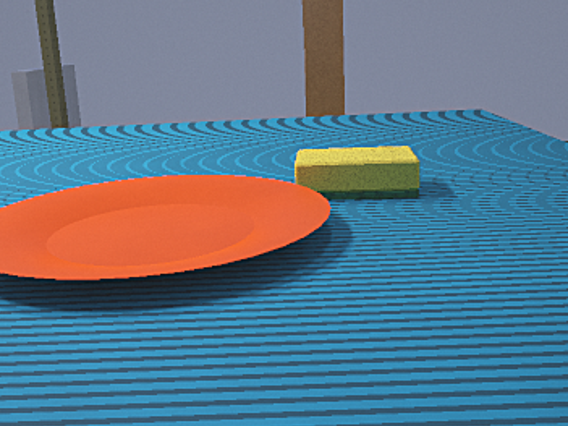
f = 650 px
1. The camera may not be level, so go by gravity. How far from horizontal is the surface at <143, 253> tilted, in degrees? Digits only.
0
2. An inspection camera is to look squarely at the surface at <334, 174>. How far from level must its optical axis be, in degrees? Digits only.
1
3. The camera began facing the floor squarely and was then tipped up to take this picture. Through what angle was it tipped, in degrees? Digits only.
74
